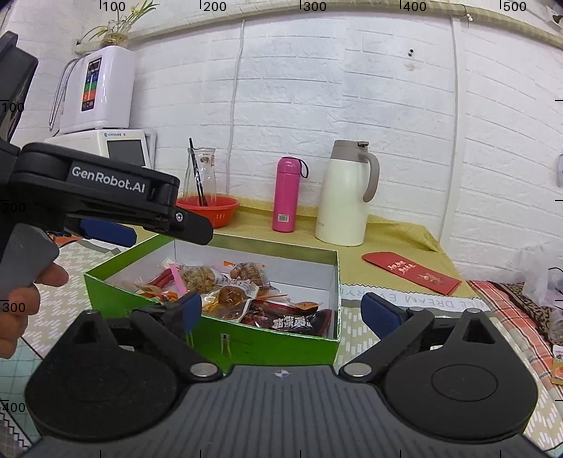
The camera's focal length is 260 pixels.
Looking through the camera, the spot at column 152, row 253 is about 366mm away.
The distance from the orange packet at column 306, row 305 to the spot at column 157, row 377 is 271mm.
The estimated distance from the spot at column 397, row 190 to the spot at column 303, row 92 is 383mm.
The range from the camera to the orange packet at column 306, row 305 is 305mm.
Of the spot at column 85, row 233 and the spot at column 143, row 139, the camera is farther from the spot at column 143, row 139.
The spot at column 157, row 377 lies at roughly 46mm from the camera.
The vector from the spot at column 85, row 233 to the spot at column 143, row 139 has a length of 742mm.
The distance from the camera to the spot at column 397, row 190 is 683mm.
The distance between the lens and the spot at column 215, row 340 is 206mm.
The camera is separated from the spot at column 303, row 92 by 669mm.
